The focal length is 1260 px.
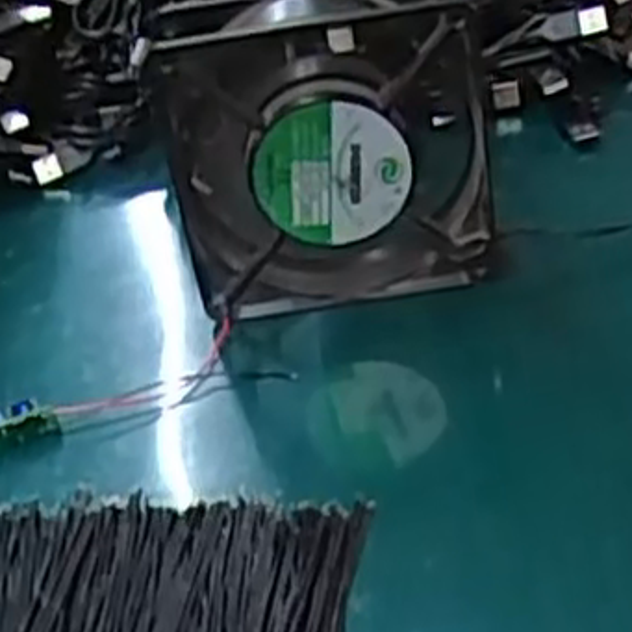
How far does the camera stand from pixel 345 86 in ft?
1.540

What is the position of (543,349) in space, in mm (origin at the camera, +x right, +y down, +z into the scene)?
(95, 14, 521)

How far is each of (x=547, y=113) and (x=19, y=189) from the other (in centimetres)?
25.6

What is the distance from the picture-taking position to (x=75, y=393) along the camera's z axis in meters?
0.503

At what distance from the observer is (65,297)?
0.553 m

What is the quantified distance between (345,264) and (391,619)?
0.190 m

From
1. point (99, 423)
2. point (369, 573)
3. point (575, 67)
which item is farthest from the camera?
point (575, 67)

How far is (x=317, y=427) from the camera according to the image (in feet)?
1.705

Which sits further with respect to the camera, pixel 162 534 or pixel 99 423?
pixel 99 423

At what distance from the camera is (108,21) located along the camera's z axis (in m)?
0.678

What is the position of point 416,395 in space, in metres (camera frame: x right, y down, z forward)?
(0.044, 0.035, 0.547)

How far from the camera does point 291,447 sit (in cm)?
48.8

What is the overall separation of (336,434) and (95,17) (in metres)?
0.279

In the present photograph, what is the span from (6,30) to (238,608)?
15.09 inches

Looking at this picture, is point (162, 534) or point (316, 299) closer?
point (162, 534)

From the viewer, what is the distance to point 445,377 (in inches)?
20.89

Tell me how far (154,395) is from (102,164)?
7.55 inches

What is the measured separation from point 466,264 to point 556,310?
4.5 cm

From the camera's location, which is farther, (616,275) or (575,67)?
(575,67)

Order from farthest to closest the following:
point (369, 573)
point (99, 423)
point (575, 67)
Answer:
point (575, 67) → point (99, 423) → point (369, 573)

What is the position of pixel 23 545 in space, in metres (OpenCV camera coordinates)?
(-0.093, 0.073, 0.402)

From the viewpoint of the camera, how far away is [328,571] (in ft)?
1.274

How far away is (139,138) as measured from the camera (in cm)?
64.0
